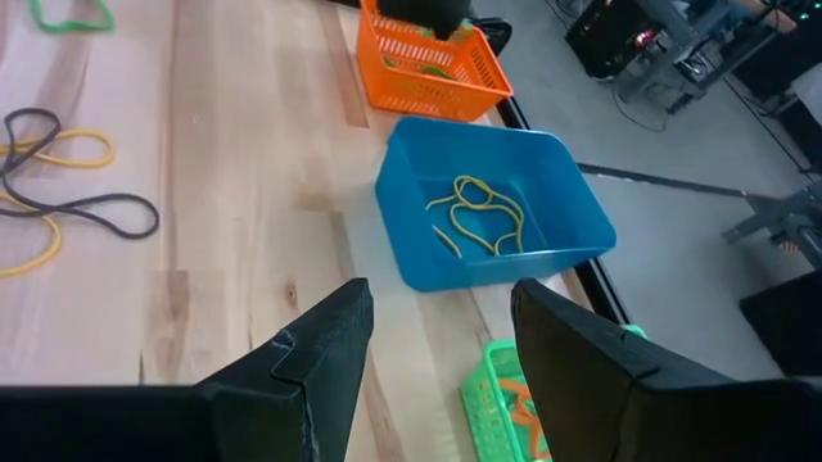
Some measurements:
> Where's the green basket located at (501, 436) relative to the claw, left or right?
Right.
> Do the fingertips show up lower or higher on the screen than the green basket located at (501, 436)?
In the photo, the fingertips appear higher than the green basket located at (501, 436).
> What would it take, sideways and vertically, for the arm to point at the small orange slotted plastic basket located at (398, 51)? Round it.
1 inch left / 3 inches up.
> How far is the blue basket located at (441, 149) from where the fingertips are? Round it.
11 inches.
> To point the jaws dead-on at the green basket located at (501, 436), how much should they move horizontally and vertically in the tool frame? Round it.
It's 2 inches right and 5 inches down.
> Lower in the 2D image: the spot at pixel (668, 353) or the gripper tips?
In the 2D image, the spot at pixel (668, 353) appears lower than the gripper tips.
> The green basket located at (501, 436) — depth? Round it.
9 inches.
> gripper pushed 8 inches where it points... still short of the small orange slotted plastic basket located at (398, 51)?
Yep.
